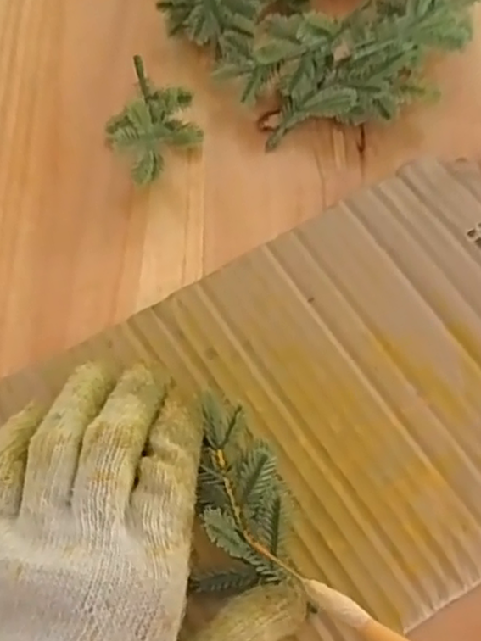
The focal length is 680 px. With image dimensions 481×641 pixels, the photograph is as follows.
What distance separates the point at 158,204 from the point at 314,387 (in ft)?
0.393

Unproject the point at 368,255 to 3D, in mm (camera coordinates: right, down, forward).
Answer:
(58, -29, 322)

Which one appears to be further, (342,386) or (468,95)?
(468,95)

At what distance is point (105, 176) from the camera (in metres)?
0.340

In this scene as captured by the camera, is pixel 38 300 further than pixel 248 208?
No

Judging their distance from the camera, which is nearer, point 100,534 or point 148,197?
point 100,534

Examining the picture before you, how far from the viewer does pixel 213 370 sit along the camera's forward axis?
289mm

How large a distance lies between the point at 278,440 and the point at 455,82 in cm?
23.3

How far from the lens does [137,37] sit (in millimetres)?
384

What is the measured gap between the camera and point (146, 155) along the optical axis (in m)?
0.315

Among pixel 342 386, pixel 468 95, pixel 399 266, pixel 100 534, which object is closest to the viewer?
pixel 100 534

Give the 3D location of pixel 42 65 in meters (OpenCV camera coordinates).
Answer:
(-0.106, -0.135, 0.371)

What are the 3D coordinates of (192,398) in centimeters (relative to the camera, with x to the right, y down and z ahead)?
(-1.9, 3.1, 26.7)

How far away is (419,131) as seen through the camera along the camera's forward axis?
37.7cm

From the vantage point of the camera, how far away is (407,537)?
264mm

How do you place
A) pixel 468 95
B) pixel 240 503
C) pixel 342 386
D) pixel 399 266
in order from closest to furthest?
1. pixel 240 503
2. pixel 342 386
3. pixel 399 266
4. pixel 468 95

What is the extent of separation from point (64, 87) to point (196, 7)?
7.9 cm

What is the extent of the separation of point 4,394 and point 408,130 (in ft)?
0.812

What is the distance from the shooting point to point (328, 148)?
36.2 cm

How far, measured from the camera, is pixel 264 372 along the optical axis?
29.0 cm

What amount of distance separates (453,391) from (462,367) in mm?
12

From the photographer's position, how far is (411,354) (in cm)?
30.1

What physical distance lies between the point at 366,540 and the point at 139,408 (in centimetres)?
10.3
